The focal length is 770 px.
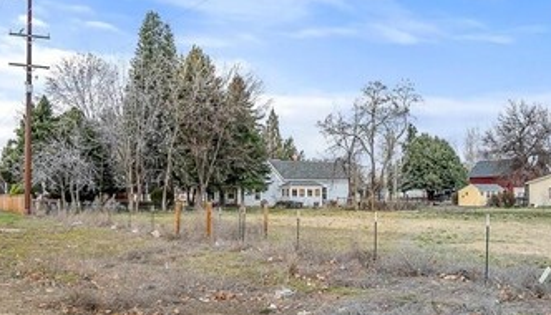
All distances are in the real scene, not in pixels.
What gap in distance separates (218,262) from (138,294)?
507cm

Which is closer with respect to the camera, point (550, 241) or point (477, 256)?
point (477, 256)

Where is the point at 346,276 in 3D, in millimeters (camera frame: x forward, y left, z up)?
(14037, -1290, -2151)

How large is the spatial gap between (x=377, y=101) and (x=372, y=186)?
29.5 ft

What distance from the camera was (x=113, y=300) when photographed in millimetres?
11635

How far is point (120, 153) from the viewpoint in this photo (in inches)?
2054

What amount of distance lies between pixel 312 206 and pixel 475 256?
60.4 meters

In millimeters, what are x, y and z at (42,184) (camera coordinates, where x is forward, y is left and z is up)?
(57143, 16691, -1923)

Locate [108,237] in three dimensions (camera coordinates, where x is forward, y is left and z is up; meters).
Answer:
(25.02, 5.24, -2.53)

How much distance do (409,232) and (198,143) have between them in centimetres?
2740

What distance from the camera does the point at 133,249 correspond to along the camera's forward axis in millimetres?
20036

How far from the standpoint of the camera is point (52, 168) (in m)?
52.9

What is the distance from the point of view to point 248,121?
5836cm

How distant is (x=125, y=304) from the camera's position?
11.6 meters

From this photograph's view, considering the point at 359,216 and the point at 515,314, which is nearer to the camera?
the point at 515,314

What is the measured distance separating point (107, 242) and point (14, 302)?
1077 cm

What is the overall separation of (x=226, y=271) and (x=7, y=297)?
436cm

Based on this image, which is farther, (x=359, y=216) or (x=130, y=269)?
(x=359, y=216)

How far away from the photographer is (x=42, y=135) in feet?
201

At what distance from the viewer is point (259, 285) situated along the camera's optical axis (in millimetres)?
13700

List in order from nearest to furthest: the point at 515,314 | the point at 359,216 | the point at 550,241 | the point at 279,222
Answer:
the point at 515,314
the point at 550,241
the point at 279,222
the point at 359,216

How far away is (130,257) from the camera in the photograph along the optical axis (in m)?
18.5

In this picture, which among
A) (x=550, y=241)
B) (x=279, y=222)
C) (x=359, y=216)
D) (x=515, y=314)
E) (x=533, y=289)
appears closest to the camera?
(x=515, y=314)
